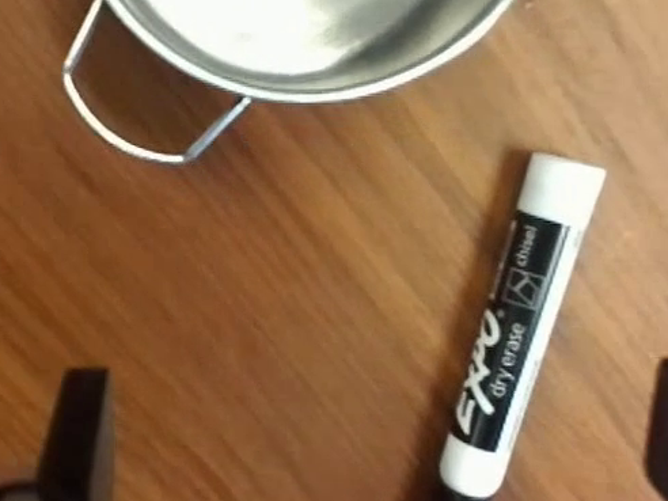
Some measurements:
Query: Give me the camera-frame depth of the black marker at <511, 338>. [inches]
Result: 10.9 inches
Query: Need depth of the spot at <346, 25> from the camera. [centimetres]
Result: 26.2 centimetres
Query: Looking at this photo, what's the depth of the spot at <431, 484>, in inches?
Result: 11.6 inches
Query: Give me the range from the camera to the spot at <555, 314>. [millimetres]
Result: 279 millimetres
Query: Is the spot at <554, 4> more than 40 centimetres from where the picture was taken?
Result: no
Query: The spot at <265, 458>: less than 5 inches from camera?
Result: no
